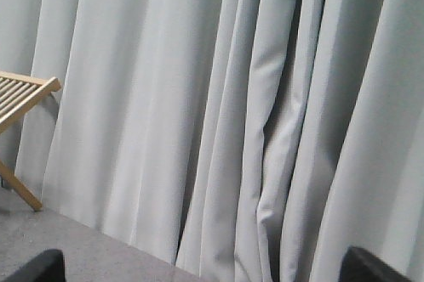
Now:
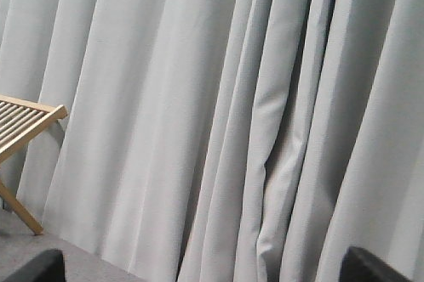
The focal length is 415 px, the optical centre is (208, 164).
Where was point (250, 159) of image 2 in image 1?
[249, 123]
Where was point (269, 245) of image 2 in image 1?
[269, 211]
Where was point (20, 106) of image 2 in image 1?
[13, 80]
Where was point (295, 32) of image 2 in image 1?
out of view
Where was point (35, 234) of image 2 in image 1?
[34, 210]
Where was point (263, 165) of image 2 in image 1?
[262, 129]
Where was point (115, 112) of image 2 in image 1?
[109, 82]
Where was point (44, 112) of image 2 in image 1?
[37, 85]
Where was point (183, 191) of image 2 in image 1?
[181, 161]
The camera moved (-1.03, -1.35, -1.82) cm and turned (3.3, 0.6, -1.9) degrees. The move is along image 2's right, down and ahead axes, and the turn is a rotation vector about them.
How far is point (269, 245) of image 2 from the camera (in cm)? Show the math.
Same point in image 1: (269, 211)
Lens distortion: small
Without the rotation = (269, 211) rotated by (-3.3, -0.6, 1.9) degrees = (263, 237)
Parallax in y = 237 − 245 = -8 px, too small to triangulate
Estimated depth ≈ 59.0 cm
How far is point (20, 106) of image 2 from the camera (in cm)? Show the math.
Same point in image 1: (13, 80)
Lens distortion: small
Without the rotation = (13, 80) rotated by (-3.3, -0.6, 1.9) degrees = (12, 98)
Parallax in x = 12 − 20 = -8 px, too small to triangulate
Estimated depth ≈ 92.3 cm
